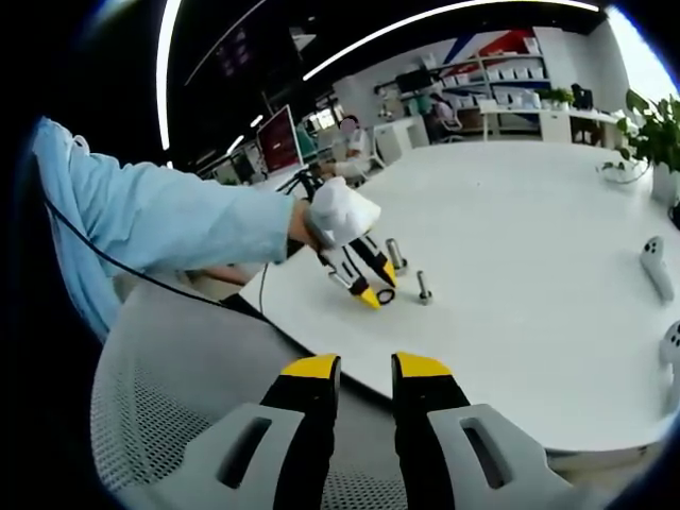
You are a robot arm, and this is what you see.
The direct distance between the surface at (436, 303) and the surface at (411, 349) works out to 8cm.
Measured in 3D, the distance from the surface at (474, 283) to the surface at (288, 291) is 38cm.
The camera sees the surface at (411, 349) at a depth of 27cm.
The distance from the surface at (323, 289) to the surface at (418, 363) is 37cm.
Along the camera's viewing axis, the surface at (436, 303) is 32cm out.
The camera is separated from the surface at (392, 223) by 56cm.
